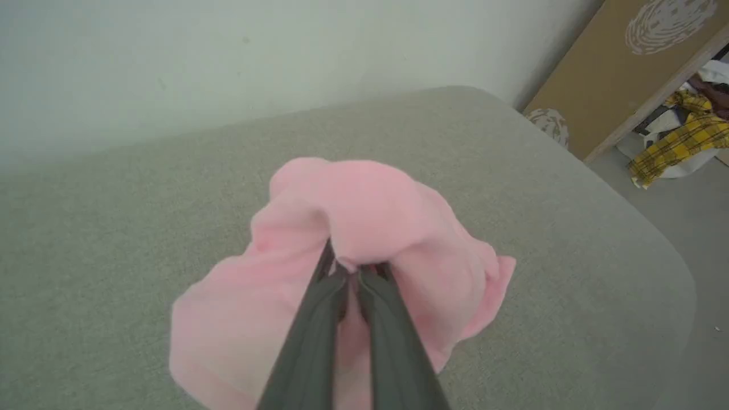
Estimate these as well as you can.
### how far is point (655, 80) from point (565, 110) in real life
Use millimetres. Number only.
222

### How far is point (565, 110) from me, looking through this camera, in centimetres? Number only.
85.6

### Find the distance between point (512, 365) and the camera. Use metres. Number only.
0.240

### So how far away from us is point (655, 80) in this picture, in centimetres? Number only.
66.2

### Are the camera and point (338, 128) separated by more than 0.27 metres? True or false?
true

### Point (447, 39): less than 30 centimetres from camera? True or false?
false

